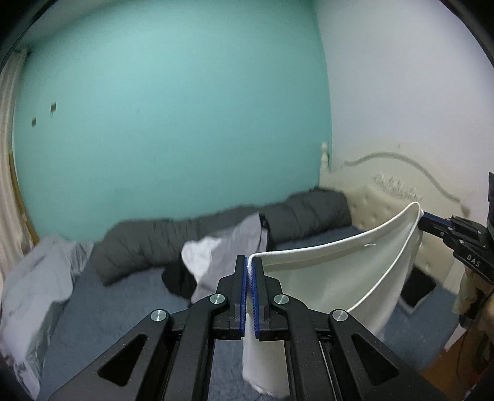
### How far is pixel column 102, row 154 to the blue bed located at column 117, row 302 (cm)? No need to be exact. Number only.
99

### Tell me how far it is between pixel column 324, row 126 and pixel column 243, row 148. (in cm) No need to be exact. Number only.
74

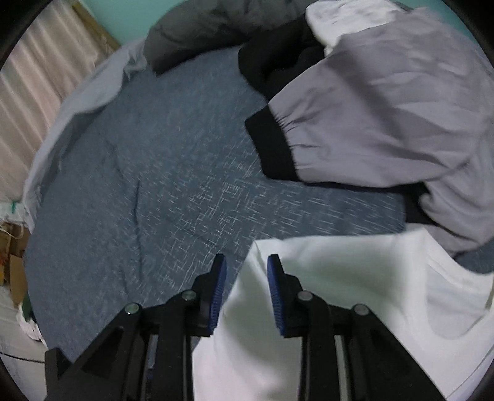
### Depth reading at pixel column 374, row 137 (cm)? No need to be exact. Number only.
13

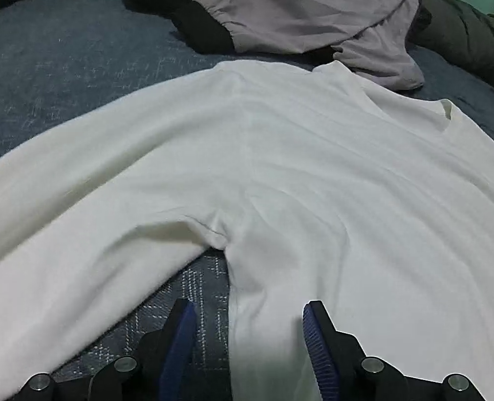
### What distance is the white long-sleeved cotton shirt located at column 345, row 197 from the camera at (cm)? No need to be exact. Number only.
19

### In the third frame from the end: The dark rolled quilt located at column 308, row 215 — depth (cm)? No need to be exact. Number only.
122

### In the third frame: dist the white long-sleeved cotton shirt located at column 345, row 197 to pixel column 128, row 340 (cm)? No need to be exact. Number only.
15

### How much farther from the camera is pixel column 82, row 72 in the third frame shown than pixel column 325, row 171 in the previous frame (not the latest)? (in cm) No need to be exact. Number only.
9

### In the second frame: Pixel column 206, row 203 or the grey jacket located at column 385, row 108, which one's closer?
grey jacket located at column 385, row 108

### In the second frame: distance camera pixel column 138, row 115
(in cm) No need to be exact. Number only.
37

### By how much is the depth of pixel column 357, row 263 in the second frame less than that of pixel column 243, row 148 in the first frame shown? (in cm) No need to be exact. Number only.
118

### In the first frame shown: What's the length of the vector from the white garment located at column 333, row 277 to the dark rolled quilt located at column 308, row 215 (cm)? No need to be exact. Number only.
114

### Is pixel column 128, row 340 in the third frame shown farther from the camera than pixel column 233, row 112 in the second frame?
no

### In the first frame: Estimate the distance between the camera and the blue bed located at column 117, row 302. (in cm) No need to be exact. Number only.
73

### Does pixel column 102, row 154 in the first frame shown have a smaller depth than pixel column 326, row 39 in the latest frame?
no

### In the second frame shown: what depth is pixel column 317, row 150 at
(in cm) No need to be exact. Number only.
15

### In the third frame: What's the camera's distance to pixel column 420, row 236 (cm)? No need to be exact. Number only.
19

